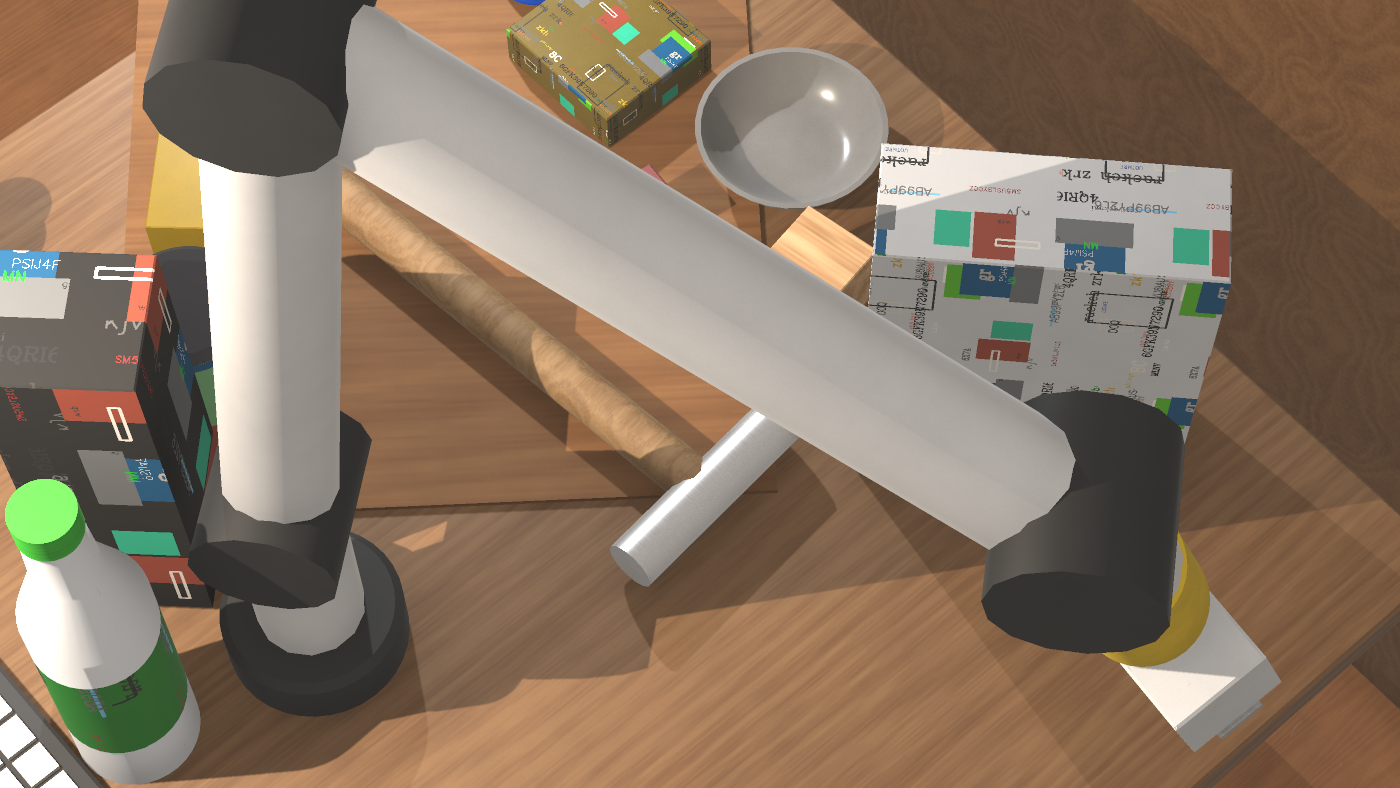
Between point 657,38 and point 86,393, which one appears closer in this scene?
point 86,393

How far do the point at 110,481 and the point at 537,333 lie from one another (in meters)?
0.26

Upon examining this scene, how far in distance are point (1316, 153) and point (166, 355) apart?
767 mm

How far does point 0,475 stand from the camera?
1.50 metres

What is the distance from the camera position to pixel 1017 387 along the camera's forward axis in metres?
1.41

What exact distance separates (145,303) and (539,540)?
0.897ft

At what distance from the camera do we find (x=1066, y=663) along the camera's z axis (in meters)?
1.45

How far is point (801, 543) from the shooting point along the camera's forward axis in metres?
1.48

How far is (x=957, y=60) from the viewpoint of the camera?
207.5 cm

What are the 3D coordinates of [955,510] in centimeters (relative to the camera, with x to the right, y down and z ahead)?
(9.1, 4.1, 105.9)

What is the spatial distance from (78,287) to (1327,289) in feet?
2.88

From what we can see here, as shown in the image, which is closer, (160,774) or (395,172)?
(395,172)

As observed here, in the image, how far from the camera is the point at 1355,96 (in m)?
1.71

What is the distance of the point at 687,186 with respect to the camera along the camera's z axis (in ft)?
5.17

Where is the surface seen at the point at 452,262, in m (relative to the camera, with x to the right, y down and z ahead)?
(-0.127, -0.067, 1.526)

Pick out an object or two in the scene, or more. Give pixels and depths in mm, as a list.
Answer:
- box [1057, 269]: 1312 mm
- hammer [579, 392]: 1488 mm

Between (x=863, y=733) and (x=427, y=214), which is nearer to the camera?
(x=427, y=214)

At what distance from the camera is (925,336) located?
1.37m
